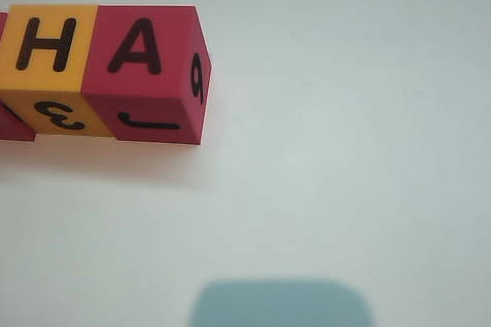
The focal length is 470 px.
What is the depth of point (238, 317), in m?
0.236
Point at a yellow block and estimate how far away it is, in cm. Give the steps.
Pixel: (37, 72)
Opposite edges: (50, 5), (50, 132)
Apparent size = 132 - 5 = 127 px
Actual size ≈ 6.8 cm
Distance = focal length * actual size / apparent size = 470 * 6.8 / 127 = 25.2 cm
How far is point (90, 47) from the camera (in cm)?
23.5
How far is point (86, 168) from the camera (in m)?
0.273
